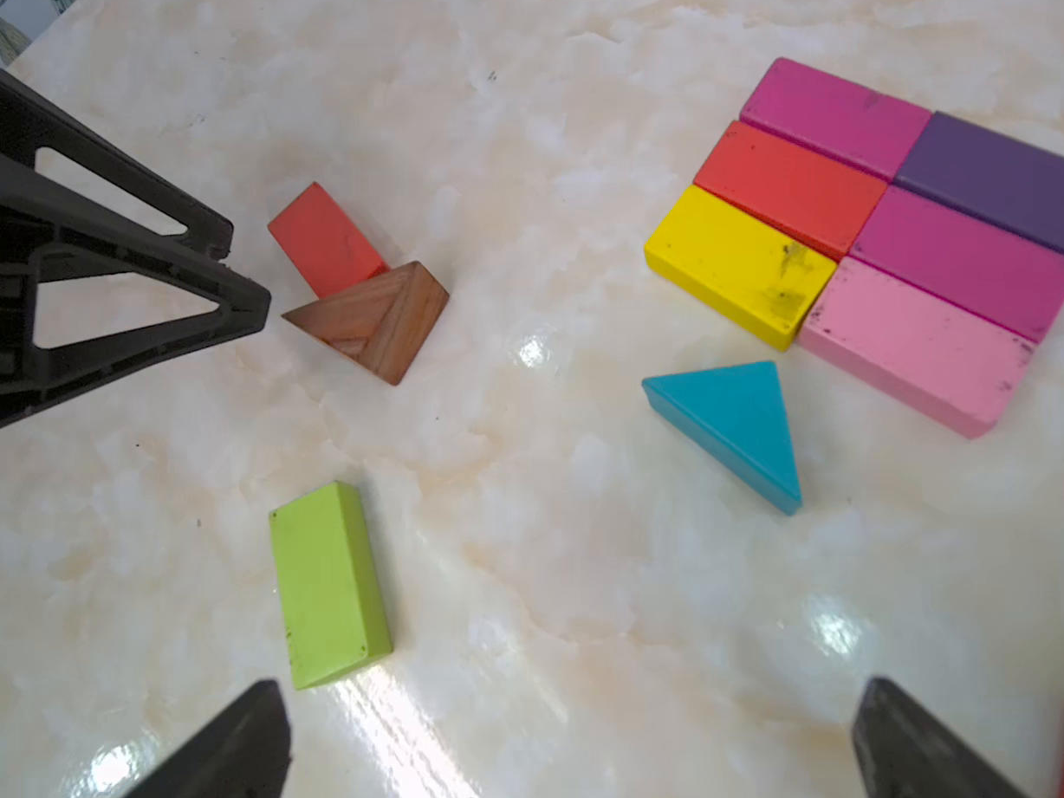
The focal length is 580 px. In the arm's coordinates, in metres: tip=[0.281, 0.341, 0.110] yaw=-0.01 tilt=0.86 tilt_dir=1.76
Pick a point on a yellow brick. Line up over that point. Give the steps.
Yellow brick: at (736, 264)
Spot straight below the gripper: (641, 680)
Gap right in the image ≈ 0.039 m
Gap up in the image ≈ 0.125 m
Image right, in the arm's axes = (cos(yaw), sin(yaw)) = (cos(-0.01), sin(-0.01)) = (1.000, -0.010)
Image up, in the arm's axes = (-sin(yaw), cos(yaw)) = (0.010, 1.000)
Move = gap right × image right + gap up × image up = 0.039 × (1.000, -0.010) + 0.125 × (0.010, 1.000) = (0.040, 0.125) m
Goal = tip + move = (0.281, 0.341) + (0.040, 0.125) = (0.321, 0.466) m
Length of the move = √(0.040² + 0.125²) = 0.131 m
Lined up to begin with (within 0.02 m)? 0.131 ≥ 0.02, so no
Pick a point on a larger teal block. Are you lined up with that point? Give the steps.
Larger teal block: at (724, 405)
Spot straight below the gripper: (641, 680)
Gap right in the image ≈ 0.030 m
Gap up in the image ≈ 0.072 m
Image right, in the arm's axes = (cos(yaw), sin(yaw)) = (cos(-0.01), sin(-0.01)) = (1.000, -0.010)
Image up, in the arm's axes = (-sin(yaw), cos(yaw)) = (0.010, 1.000)
Move = gap right × image right + gap up × image up = 0.030 × (1.000, -0.010) + 0.072 × (0.010, 1.000) = (0.031, 0.072) m
Goal = tip + move = (0.281, 0.341) + (0.031, 0.072) = (0.312, 0.413) m
Length of the move = √(0.031² + 0.072²) = 0.078 m
Lined up (within 0.02 m)? 0.078 ≥ 0.02, so no
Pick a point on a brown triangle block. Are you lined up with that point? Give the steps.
Brown triangle block: at (373, 321)
Spot straight below the gripper: (641, 680)
Gap right in the image ≈ -0.093 m
Gap up in the image ≈ 0.112 m
Image right, in the arm's axes = (cos(yaw), sin(yaw)) = (cos(-0.01), sin(-0.01)) = (1.000, -0.010)
Image up, in the arm's axes = (-sin(yaw), cos(yaw)) = (0.010, 1.000)
Move = gap right × image right + gap up × image up = -0.093 × (1.000, -0.010) + 0.112 × (0.010, 1.000) = (-0.092, 0.113) m
Goal = tip + move = (0.281, 0.341) + (-0.092, 0.113) = (0.189, 0.454) m
Length of the move = √((-0.092)² + 0.113²) = 0.146 m
Lined up (within 0.02 m)? 0.146 ≥ 0.02, so no
